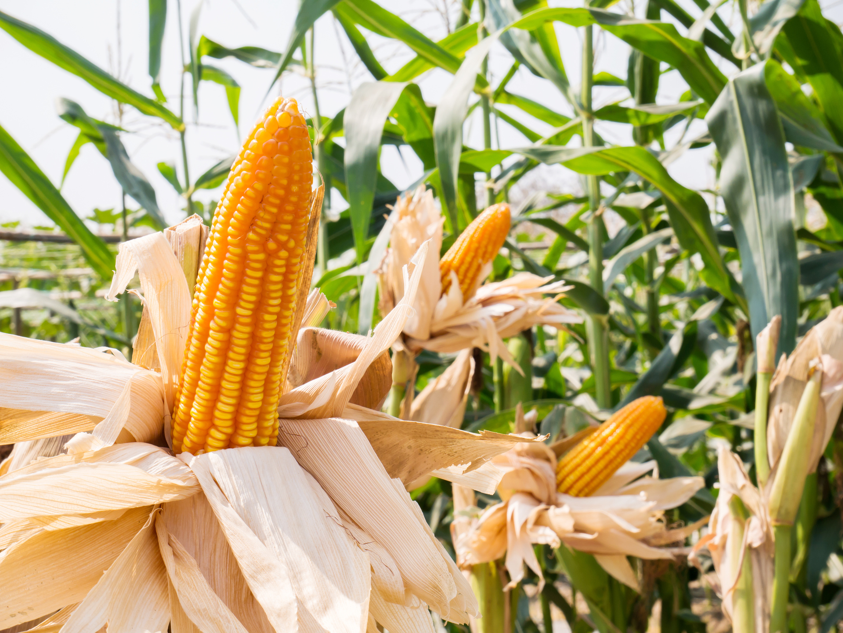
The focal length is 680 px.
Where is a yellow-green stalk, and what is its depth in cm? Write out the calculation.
Position in the image: (764, 394)
Edge pixels: (759, 486), (774, 316)
Apparent size = √((774 − 759)² + (486 − 316)²) = 171 px
Physical size ≈ 13.2 cm
Distance = focal length × physical size / apparent size = 680 × 13.2 / 171 = 52.5 cm
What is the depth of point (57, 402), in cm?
29.2
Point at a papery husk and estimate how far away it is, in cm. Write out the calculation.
Position in the image: (351, 375)
Edge pixels: (302, 417), (428, 243)
Apparent size = √((428 − 302)² + (417 − 243)²) = 215 px
Physical size ≈ 10.2 cm
Distance = focal length × physical size / apparent size = 680 × 10.2 / 215 = 32.3 cm
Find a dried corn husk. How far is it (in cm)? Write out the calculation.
Position in the image: (570, 515)
Edge pixels: (462, 522), (703, 485)
Apparent size = √((703 − 462)² + (522 − 485)²) = 244 px
Physical size ≈ 19.0 cm
Distance = focal length × physical size / apparent size = 680 × 19.0 / 244 = 53.0 cm
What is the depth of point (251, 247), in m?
0.288
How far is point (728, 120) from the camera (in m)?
0.547
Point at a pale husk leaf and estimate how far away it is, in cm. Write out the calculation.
Position in the image: (372, 502)
Edge pixels: (303, 420), (463, 620)
Apparent size = √((463 − 303)² + (620 − 420)²) = 256 px
Physical size ≈ 11.5 cm
Distance = focal length × physical size / apparent size = 680 × 11.5 / 256 = 30.5 cm
